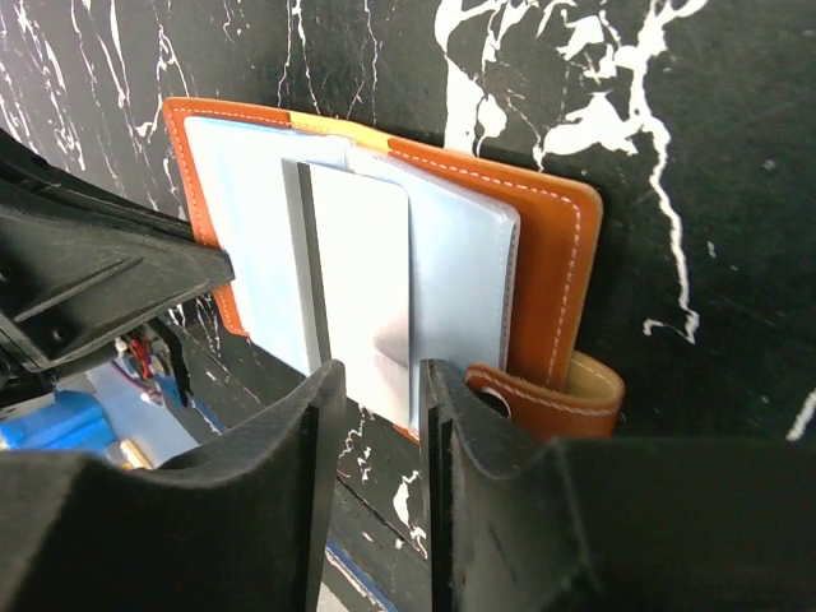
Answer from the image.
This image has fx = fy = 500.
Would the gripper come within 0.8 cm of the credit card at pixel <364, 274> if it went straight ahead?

No

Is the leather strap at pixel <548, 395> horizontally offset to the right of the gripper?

Yes

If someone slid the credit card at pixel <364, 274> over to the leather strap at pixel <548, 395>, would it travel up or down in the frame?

down

